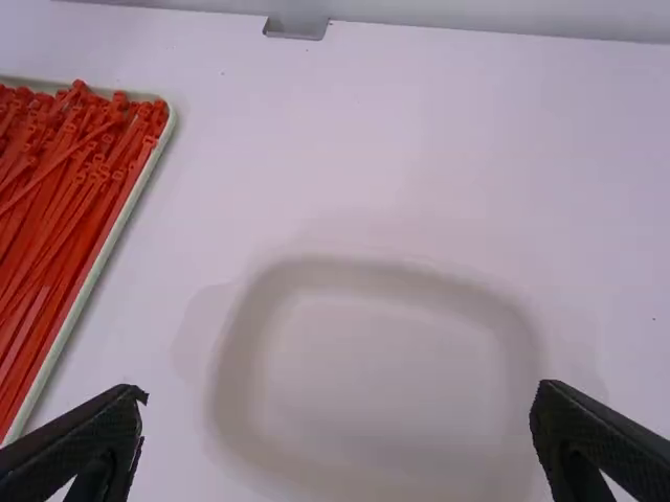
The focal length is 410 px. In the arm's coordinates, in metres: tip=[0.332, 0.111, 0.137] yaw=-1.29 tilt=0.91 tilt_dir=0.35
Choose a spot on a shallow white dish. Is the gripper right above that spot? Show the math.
Shallow white dish: pixel (366, 366)
Spot straight below the gripper: (366, 436)
Error right in the image ~ 0.001 m
Error up in the image ~ 0.041 m
Image right, in the arm's axes = (cos(yaw), sin(yaw)) = (cos(-1.29), sin(-1.29)) = (0.277, -0.961)
Image up, in the arm's axes = (-sin(yaw), cos(yaw)) = (0.961, 0.277)
Move = error right * image right + error up * image up = 0.001 * (0.277, -0.961) + 0.041 * (0.961, 0.277) = (0.040, 0.010) m
New position = tip + move = (0.332, 0.111) + (0.040, 0.010) = (0.372, 0.121) m
Distance to move = sqrt(0.040**2 + 0.010**2) = 0.041 m
Lined up (within 0.02 m)? 0.041 >= 0.02, so no
